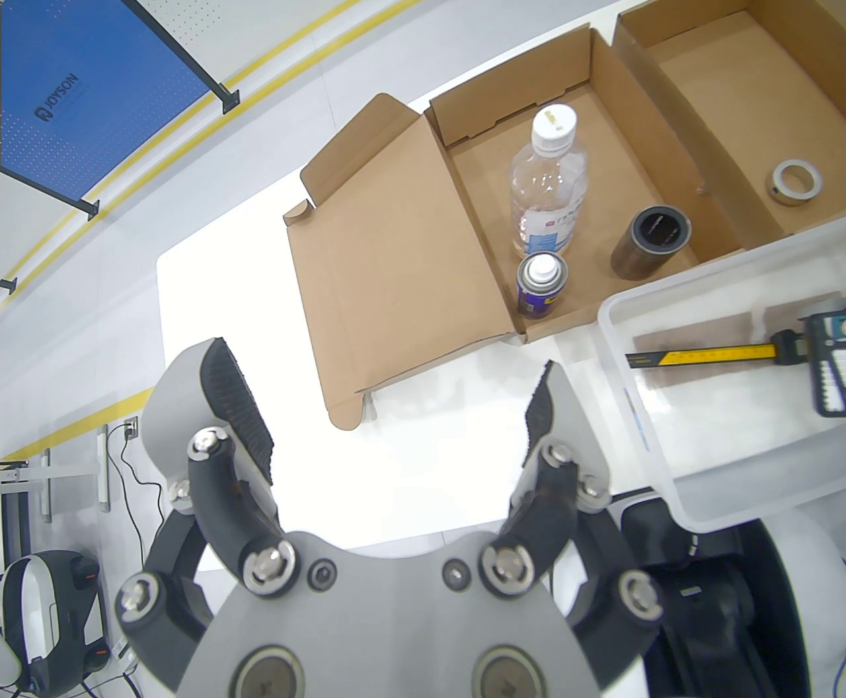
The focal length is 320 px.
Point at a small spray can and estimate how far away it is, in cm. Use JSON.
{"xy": [543, 285], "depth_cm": 28.4}
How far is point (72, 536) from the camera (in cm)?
177.8
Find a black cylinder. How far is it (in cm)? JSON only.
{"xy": [650, 241], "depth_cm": 30.6}
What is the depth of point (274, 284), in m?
0.513
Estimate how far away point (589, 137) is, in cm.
38.0
